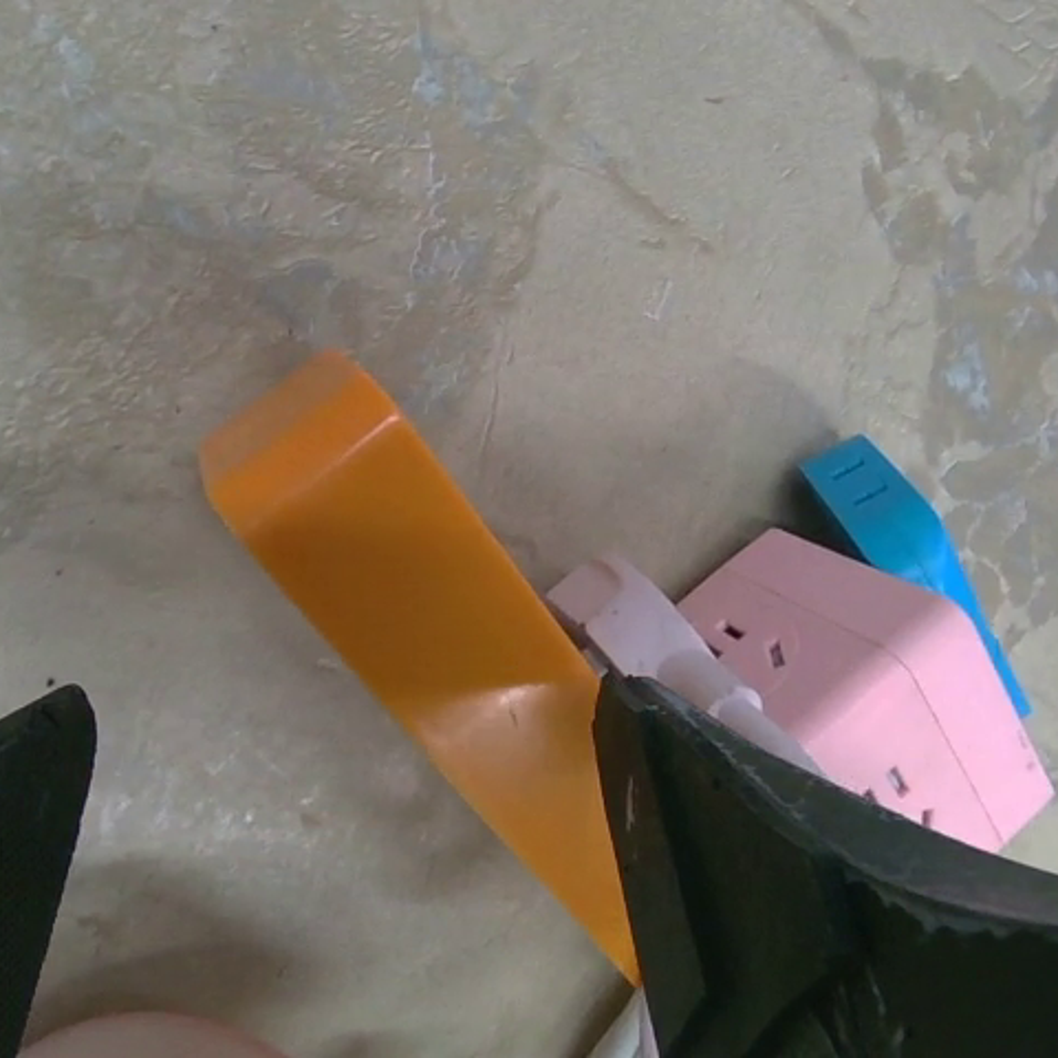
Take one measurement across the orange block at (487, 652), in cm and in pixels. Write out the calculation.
Real size: about 3.0 cm
Opposite edges: (402, 724), (542, 606)
Size in the image = sqrt((542 - 402)^2 + (724 - 606)^2) = 183 px
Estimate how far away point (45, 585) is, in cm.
17.5
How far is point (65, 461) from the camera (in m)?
0.172
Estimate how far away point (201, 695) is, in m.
0.191
